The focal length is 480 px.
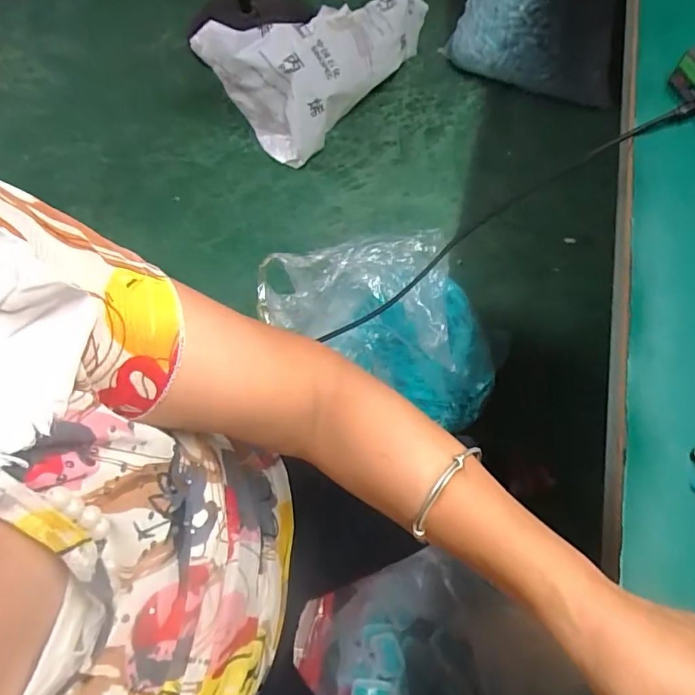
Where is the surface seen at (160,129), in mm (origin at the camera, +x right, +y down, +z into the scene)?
(-577, -682, 1493)

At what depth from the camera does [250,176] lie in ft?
4.363

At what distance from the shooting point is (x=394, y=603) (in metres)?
0.720

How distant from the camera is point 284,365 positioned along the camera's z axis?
0.957 feet

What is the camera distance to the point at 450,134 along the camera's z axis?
1313 mm

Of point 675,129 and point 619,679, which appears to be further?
point 675,129

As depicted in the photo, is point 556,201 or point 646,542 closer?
point 646,542

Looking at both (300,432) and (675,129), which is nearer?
(300,432)

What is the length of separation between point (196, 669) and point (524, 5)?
57.15 inches

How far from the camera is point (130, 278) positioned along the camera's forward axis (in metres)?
0.229

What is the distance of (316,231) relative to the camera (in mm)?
1286

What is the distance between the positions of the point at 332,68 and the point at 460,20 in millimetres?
422

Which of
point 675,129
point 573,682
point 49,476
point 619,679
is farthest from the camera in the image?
point 573,682

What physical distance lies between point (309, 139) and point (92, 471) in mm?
1225

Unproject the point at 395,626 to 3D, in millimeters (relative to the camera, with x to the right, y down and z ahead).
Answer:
(71, 395, 713)

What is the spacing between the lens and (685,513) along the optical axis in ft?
1.032

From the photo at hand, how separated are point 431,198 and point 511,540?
3.641 feet

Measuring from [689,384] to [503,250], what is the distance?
886 millimetres

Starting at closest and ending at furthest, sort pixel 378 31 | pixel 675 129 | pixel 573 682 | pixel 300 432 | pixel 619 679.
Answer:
pixel 619 679
pixel 300 432
pixel 675 129
pixel 573 682
pixel 378 31

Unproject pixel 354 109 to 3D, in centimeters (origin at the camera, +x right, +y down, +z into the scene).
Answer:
(2.1, -68.2, 133.4)

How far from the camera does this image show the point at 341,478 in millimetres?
321

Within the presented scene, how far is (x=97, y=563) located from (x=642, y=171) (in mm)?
480

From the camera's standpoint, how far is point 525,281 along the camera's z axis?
1139 millimetres
